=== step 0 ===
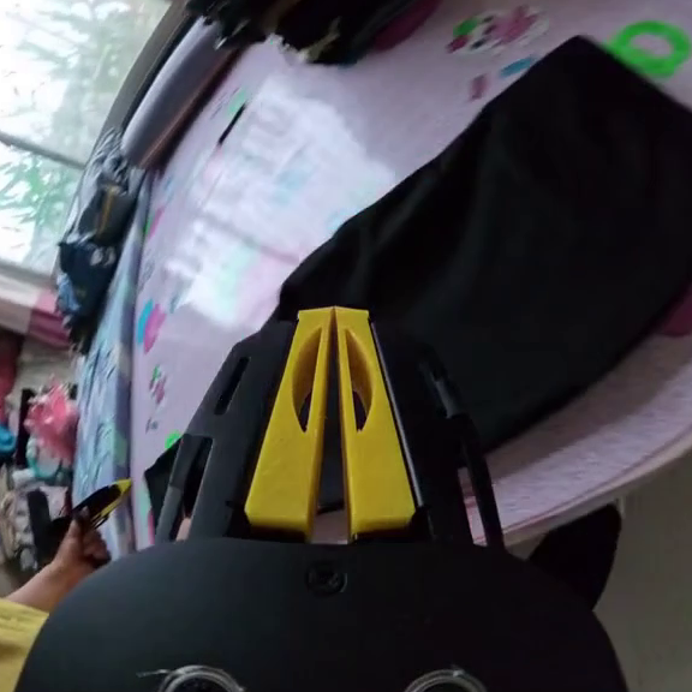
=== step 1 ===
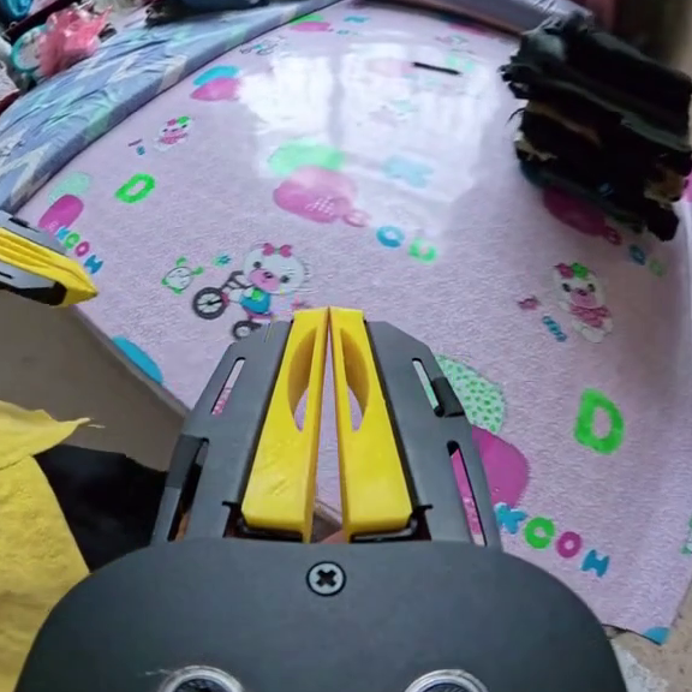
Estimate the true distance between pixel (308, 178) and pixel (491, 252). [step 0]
322mm
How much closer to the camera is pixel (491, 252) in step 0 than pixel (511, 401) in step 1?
171mm
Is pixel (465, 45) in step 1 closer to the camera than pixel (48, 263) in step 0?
yes
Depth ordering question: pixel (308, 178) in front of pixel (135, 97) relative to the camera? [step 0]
yes
